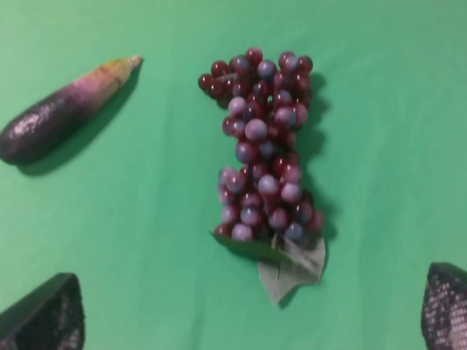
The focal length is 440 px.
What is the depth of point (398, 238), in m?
0.385
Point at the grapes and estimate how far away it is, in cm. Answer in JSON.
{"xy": [263, 149], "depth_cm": 37.2}
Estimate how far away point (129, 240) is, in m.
0.412
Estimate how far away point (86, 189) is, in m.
0.434
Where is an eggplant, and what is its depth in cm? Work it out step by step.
Location: (64, 111)
Opposite edges: (58, 90), (82, 125)
Apparent size = √((82 - 58)² + (125 - 90)²) = 42 px
Actual size ≈ 4.0 cm
Depth = focal length · actual size / apparent size = 440 · 4.0 / 42 = 41.9 cm
